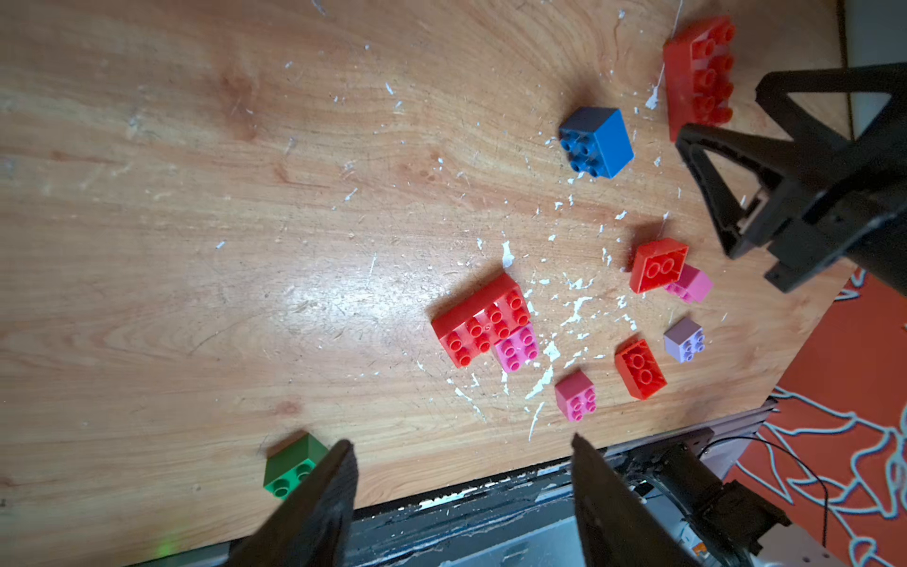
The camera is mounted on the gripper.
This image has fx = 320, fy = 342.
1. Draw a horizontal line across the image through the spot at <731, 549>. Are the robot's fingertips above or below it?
Above
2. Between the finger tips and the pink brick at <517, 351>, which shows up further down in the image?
The finger tips
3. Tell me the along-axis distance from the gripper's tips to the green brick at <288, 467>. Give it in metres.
About 0.069 metres
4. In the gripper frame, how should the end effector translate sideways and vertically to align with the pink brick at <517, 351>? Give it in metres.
Right by 0.044 metres and down by 0.068 metres
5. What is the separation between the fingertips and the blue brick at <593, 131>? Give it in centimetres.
About 16.5 centimetres
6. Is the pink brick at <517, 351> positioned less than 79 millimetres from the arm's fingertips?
No
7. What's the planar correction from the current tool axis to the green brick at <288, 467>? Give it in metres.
Left by 0.111 metres and down by 0.110 metres
